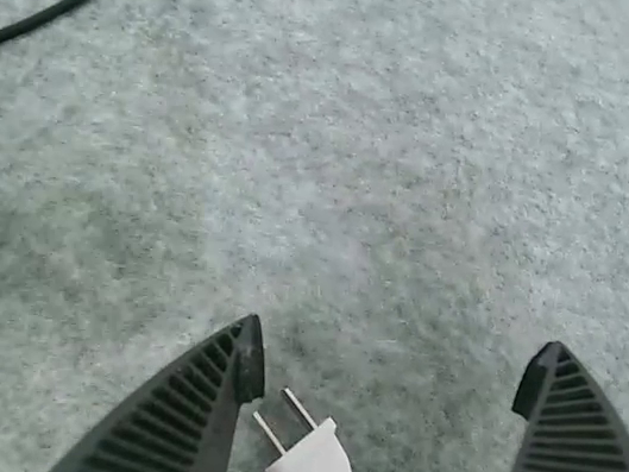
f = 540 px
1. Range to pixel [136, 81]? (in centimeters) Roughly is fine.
Somewhere near 20 cm.
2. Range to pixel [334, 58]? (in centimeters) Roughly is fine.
Somewhere near 23 cm.
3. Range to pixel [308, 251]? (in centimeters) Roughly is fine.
Somewhere near 19 cm.
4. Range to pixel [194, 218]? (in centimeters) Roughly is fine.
Somewhere near 19 cm.
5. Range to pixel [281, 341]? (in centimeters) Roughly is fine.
Somewhere near 18 cm.
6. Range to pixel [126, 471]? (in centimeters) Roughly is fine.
Somewhere near 8 cm.
